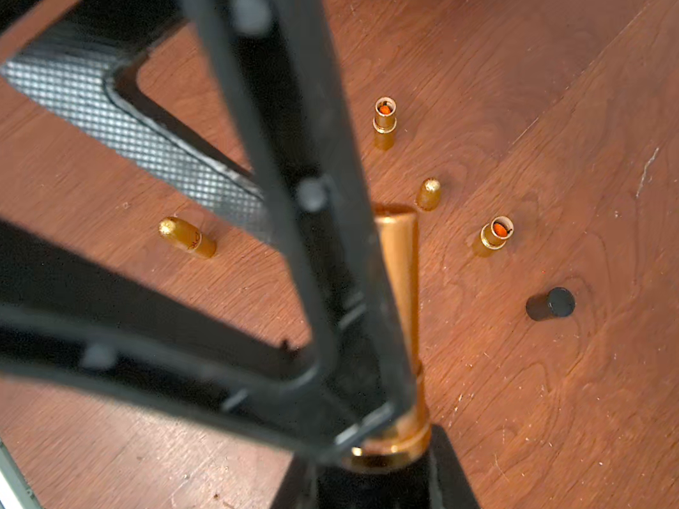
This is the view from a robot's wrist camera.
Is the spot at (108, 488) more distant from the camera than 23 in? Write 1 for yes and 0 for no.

0

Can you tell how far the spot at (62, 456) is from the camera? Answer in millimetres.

356 mm

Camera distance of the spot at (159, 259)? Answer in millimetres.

378 mm

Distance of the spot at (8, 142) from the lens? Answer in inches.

16.1 in

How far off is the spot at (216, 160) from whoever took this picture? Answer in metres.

0.096 m

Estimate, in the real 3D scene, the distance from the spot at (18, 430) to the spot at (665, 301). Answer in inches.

20.2 in

